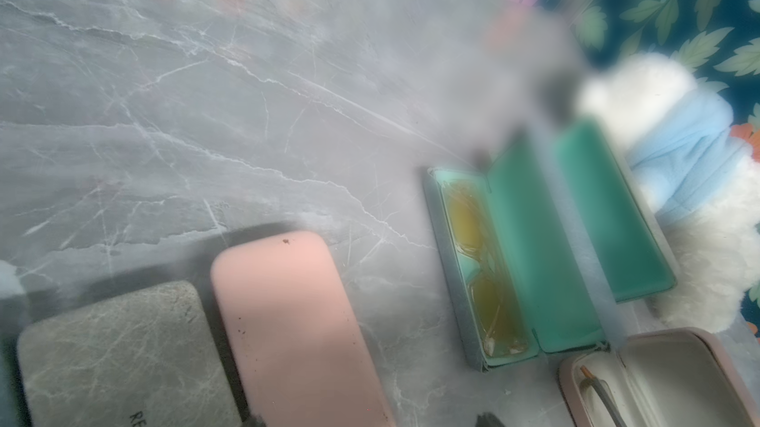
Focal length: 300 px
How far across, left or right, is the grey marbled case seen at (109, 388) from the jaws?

0.114 meters left

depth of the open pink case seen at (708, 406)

0.229 meters

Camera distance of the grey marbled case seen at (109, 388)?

0.126 meters

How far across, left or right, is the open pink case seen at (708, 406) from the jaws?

0.248 meters right

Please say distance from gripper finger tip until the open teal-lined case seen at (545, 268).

0.196 meters

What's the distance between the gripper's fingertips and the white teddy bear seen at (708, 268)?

0.416 meters

